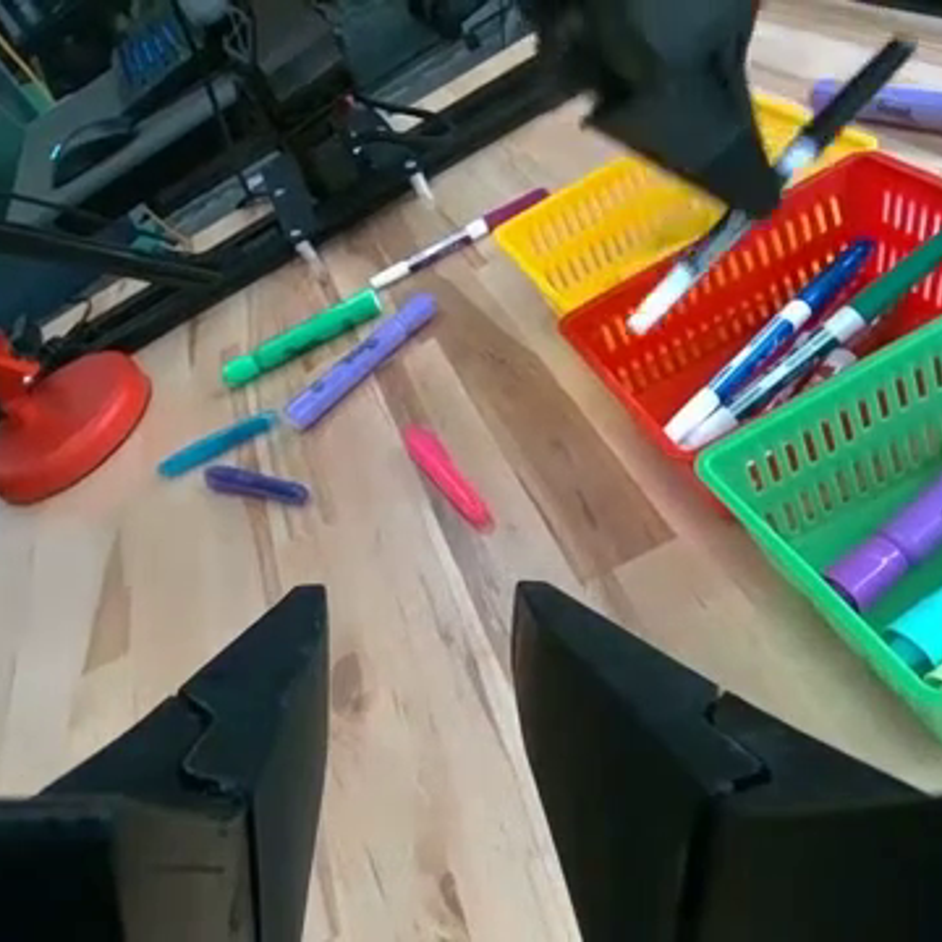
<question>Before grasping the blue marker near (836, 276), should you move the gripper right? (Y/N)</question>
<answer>Y</answer>
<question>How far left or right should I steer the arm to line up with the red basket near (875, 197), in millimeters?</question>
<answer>216 mm to the right or so.</answer>
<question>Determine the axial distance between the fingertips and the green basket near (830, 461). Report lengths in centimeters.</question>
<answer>The green basket near (830, 461) is 18.5 cm ahead.</answer>
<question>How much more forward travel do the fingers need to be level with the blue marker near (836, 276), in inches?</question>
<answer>About 11.0 in, forward only.</answer>
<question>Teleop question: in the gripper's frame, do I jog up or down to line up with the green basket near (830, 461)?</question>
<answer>The gripper should go down.</answer>
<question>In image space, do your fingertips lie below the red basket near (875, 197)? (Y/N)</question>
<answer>Y.</answer>
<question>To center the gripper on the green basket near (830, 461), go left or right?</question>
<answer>Hmm, right.</answer>
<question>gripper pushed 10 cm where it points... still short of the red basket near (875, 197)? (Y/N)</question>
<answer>Y</answer>
